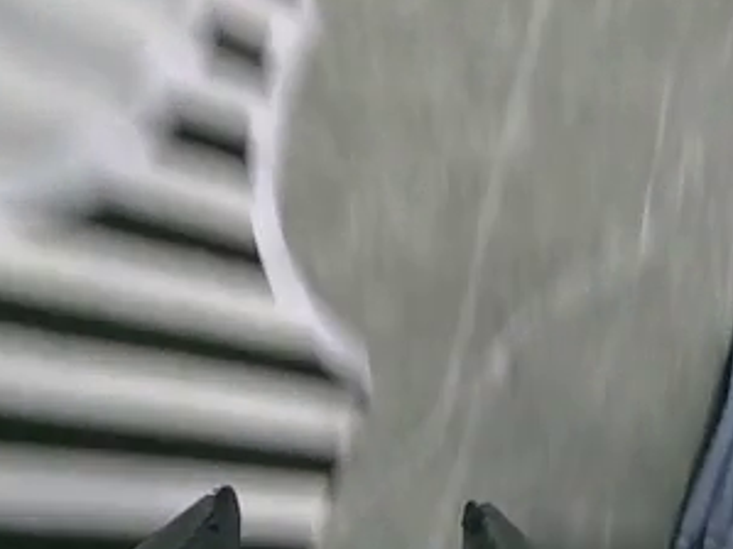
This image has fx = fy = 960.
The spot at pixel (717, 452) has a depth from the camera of 564 millimetres.
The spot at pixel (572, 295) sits 505 millimetres from the camera.
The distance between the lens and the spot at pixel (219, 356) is 370 millimetres.
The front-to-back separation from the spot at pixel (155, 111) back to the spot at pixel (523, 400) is 117 millimetres.
